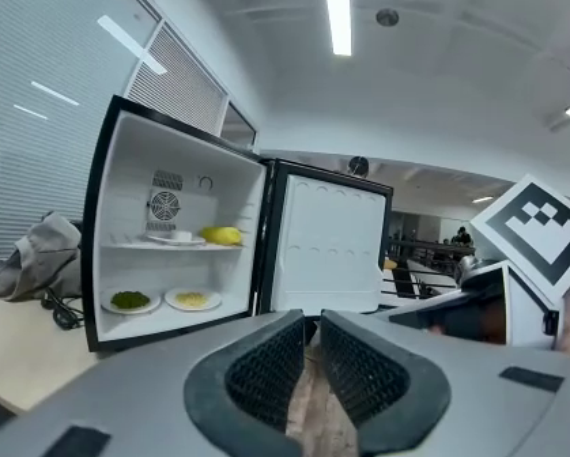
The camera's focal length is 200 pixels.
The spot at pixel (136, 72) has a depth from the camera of 107 cm.
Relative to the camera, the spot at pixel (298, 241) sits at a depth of 58 cm.
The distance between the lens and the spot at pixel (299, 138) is 291 cm.
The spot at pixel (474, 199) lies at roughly 331 cm from the camera.
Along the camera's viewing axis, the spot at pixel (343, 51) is 162 cm out.
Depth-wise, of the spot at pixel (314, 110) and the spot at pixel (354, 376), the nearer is the spot at pixel (354, 376).
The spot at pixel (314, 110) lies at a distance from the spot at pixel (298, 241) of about 292 cm.
